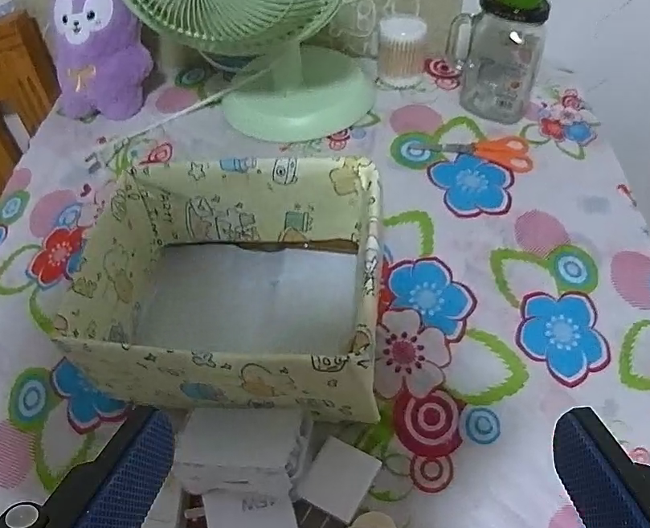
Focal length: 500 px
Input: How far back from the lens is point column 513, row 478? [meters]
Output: The depth is 0.294 m.
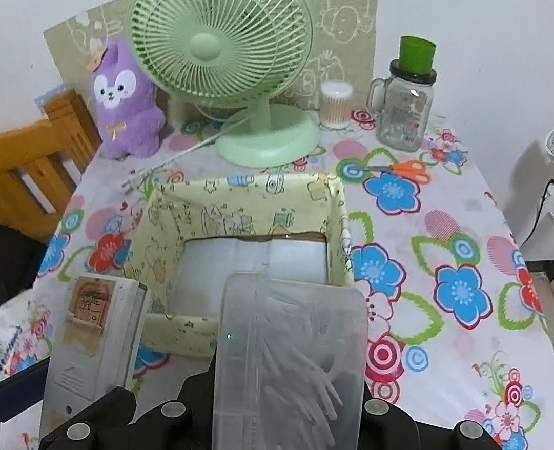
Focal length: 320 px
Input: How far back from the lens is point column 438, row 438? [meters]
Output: The depth is 0.061 m.
